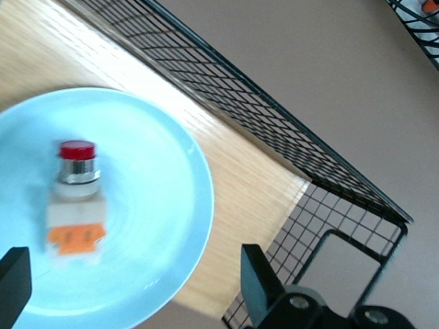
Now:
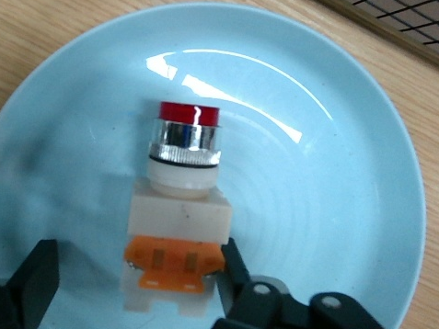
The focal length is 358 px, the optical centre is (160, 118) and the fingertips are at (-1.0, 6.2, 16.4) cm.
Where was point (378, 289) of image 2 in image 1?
[187, 245]
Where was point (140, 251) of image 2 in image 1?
[57, 235]
